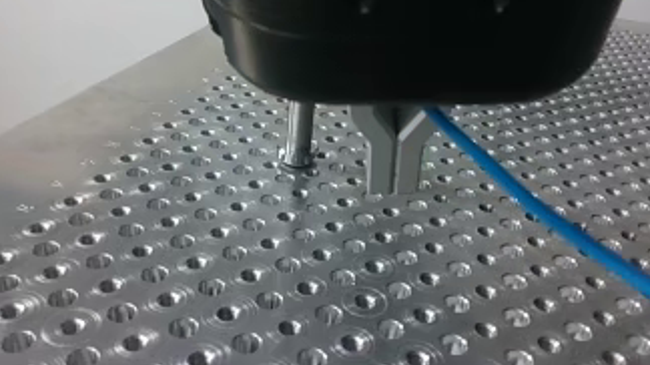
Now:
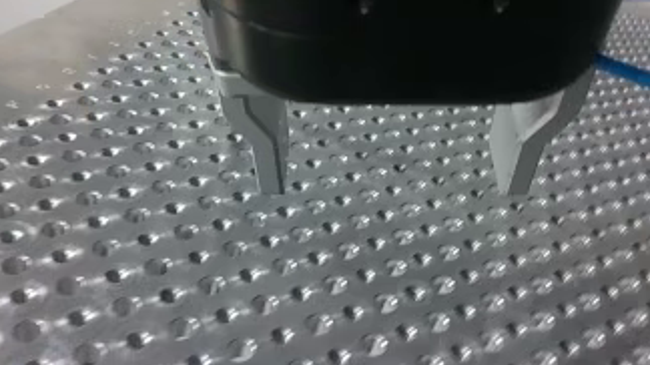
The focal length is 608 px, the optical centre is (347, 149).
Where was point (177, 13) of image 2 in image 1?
[216, 78]
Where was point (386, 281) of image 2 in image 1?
[509, 335]
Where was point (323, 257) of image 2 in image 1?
[429, 314]
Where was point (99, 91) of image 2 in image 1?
[148, 161]
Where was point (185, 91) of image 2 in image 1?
[238, 152]
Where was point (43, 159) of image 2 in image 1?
[97, 237]
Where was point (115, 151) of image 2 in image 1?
[175, 220]
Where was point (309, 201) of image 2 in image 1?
[397, 253]
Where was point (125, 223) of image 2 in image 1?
[199, 298]
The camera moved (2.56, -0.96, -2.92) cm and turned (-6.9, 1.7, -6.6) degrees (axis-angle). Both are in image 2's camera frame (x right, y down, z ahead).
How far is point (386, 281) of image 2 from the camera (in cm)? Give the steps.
Same point in image 1: (509, 335)
Lens distortion: small
Without the rotation = (509, 335) rotated by (6.9, -1.7, 6.6) degrees = (468, 272)
Parallax in x = 468 - 386 = 82 px
Pixels from centre = 468 - 347 = 121 px
Depth = (focal length * move right - pixels from centre * move ahead) / parallax = (608 * 2.56 - 121 * (-2.92)) / 82 = (1556.48 - (-353.32)) / 82 = 1909.8 / 82 = 23.3 cm
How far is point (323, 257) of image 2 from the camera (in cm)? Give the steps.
Same point in image 1: (429, 314)
Lens distortion: small
Without the rotation = (429, 314) rotated by (6.9, -1.7, 6.6) degrees = (394, 244)
Parallax in x = 394 - 323 = 71 px
Pixels from centre = 394 - 347 = 47 px
Depth = (focal length * move right - pixels from centre * move ahead) / parallax = (608 * 2.56 - 47 * (-2.92)) / 71 = (1556.48 - (-137.24)) / 71 = 1693.72 / 71 = 23.9 cm
